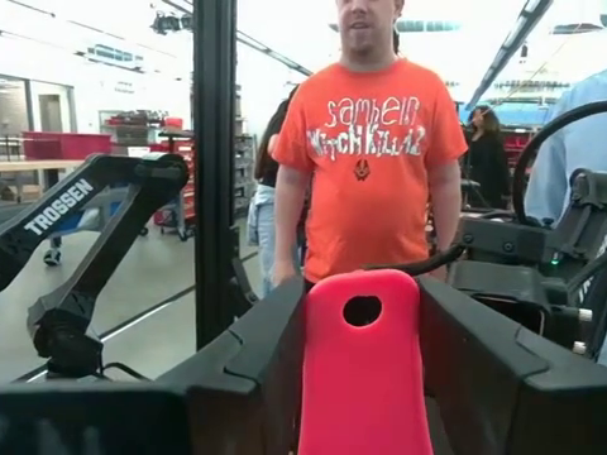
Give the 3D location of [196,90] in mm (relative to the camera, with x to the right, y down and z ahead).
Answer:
(-104, -135, 407)

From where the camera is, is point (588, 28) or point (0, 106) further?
point (0, 106)

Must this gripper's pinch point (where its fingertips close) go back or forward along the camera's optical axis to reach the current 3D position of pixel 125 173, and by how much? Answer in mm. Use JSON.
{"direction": "forward", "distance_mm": 495}

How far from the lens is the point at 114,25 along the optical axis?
4.776 metres

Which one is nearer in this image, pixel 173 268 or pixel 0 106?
pixel 173 268

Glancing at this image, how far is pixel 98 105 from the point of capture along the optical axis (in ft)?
16.103

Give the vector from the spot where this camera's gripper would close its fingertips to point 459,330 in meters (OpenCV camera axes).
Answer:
(0.014, 0.003, -0.029)

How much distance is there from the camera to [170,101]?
507.2 centimetres

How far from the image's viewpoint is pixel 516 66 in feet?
14.098

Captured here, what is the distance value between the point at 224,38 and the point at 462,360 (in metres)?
0.395

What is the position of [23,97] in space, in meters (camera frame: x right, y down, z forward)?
(-2.982, -1.385, 4.486)

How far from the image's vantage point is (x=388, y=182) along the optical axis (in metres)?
0.898

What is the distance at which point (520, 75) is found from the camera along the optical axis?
4303 mm

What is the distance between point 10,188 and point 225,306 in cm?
327.7

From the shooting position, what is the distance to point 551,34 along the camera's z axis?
4090 millimetres

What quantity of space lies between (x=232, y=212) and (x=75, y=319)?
11.42 inches

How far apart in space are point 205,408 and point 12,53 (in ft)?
18.225

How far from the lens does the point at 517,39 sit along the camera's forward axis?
4145 mm

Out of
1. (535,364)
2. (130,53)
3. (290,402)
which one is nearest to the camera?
(535,364)

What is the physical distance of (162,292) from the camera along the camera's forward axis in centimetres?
304.2

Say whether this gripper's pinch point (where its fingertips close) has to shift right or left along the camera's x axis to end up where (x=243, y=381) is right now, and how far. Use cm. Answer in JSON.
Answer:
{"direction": "left", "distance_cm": 2.5}

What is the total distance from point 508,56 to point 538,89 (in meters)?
0.480

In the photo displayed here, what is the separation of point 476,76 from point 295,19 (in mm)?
2144

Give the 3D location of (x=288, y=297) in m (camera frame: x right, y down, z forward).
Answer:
(-0.003, 0.015, 0.090)

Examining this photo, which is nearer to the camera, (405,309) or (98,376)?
(405,309)

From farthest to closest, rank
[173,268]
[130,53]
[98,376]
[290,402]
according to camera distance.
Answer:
[130,53] → [173,268] → [98,376] → [290,402]

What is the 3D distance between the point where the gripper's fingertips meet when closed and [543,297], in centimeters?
13.5
